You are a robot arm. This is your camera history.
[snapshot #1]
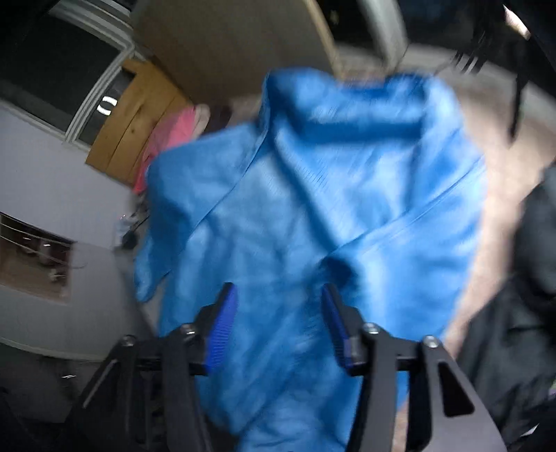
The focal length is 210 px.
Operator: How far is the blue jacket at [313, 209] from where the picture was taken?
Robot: 27.0 cm
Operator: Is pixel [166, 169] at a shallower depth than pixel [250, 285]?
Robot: No
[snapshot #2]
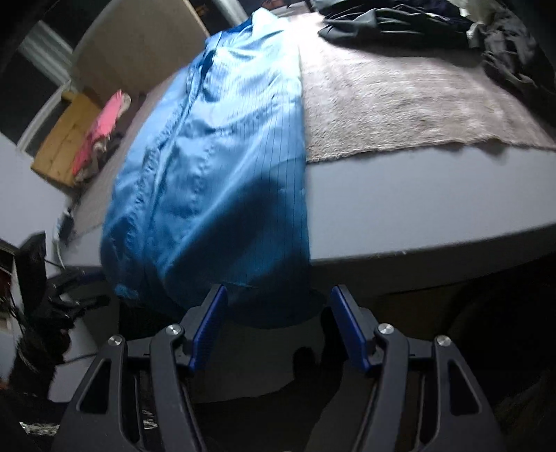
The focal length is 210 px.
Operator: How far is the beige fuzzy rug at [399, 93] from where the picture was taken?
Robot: 12.1 cm
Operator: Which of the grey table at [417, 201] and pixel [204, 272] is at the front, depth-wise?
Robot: The grey table at [417, 201]
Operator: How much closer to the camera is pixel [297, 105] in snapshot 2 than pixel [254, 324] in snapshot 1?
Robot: 12.6 cm
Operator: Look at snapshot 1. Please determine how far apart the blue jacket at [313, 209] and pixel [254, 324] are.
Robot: 17.2 cm
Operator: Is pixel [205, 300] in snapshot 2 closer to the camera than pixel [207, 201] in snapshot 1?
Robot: Yes
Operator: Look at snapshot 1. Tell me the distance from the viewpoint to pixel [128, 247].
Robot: 57.2 cm
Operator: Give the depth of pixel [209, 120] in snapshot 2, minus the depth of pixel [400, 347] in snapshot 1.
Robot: 11.5 cm
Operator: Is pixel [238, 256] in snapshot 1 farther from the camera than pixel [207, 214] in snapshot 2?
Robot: Yes
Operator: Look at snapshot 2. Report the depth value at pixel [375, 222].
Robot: 10.0 cm
